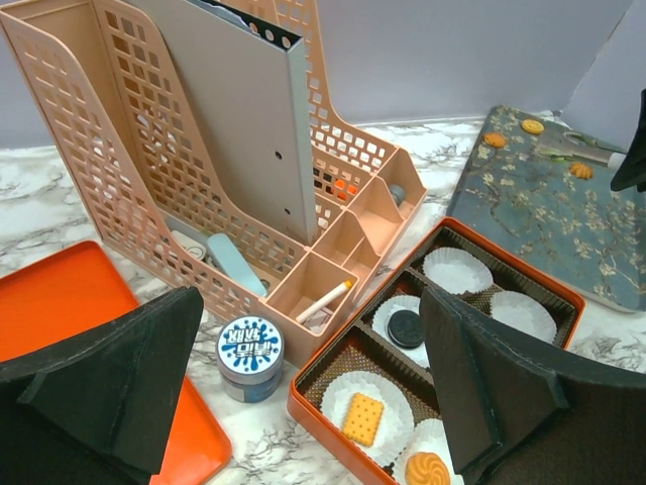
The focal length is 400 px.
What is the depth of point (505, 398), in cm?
8.2
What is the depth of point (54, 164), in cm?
57.9
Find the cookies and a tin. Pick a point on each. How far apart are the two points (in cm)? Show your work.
Cookies: at (532, 126), depth ~ 81.9 cm
Tin: at (250, 354), depth ~ 36.7 cm
Offset in the image plane ~ 61.1 cm
Depth offset = 81.9 - 36.7 = 45.2 cm
Total distance = sqrt(offset in the image plane**2 + depth offset**2) = sqrt(61.1**2 + 45.2**2) = 76.0 cm
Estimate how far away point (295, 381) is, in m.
0.369
